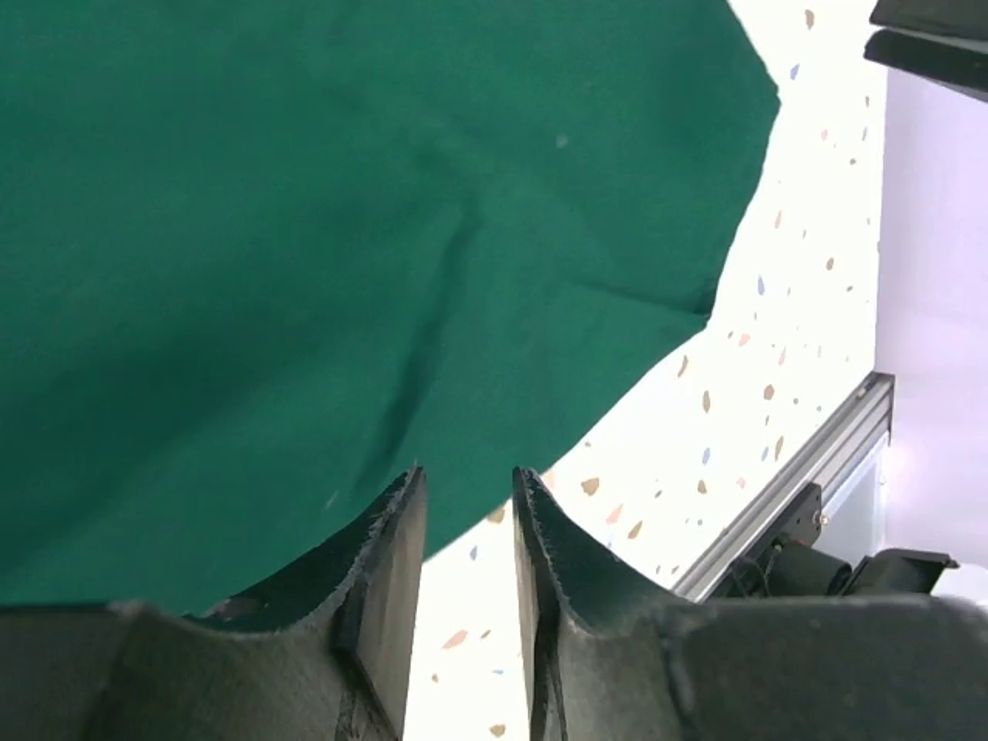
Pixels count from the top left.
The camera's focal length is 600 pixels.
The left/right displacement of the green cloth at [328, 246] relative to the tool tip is 5.3 cm to the left.
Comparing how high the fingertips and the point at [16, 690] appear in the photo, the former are higher.
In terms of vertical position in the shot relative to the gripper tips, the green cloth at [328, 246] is further up.
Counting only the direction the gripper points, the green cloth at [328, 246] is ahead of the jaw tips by 9.3 cm.
